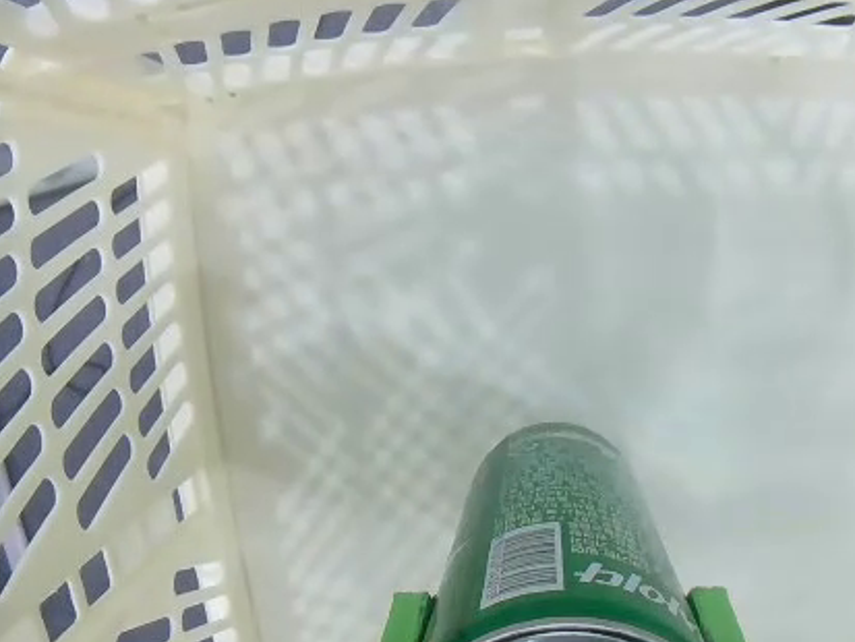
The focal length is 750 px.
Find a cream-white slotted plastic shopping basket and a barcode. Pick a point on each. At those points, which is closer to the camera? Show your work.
Cream-white slotted plastic shopping basket: at (253, 218), depth ≈ 20.8 cm
Barcode: at (524, 566), depth ≈ 12.2 cm
Comparison: 12.2 < 20.8
Closer: barcode
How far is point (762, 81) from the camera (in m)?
0.20
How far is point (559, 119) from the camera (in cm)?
20.3
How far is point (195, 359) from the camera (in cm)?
21.0
